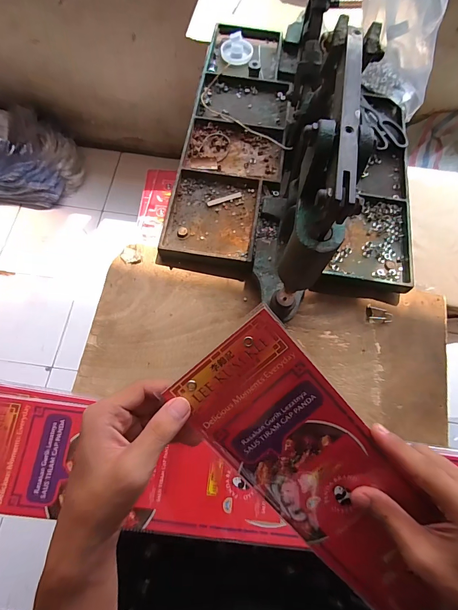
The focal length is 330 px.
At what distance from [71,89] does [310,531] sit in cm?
162.3

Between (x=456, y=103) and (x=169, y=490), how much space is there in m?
1.535

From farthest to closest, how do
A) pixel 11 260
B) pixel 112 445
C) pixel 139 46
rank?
pixel 11 260, pixel 139 46, pixel 112 445

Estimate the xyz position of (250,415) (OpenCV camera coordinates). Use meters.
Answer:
(0.018, 0.090, 0.269)

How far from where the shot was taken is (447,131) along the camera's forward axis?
46.39 inches

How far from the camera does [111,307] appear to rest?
44.6 cm

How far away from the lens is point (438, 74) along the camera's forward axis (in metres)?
1.080

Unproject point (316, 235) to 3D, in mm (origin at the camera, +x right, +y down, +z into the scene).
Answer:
(68, -54, 258)

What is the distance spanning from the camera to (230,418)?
0.268m

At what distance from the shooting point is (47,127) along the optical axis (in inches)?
52.74

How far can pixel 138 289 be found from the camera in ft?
1.503

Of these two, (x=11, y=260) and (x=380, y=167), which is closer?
(x=380, y=167)

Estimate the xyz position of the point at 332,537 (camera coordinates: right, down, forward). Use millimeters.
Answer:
(93, 207, 294)

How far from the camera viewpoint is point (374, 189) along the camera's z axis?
1.720 ft

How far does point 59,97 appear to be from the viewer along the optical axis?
1.350 meters

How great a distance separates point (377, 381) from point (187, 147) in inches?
17.82

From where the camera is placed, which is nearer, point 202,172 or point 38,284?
point 202,172

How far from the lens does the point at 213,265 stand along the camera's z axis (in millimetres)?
484

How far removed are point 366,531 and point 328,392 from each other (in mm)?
139

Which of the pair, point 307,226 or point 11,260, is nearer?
point 307,226

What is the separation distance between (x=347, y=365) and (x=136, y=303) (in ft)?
0.972

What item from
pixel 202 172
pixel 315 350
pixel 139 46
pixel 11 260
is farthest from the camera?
pixel 11 260

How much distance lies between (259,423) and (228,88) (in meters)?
0.589
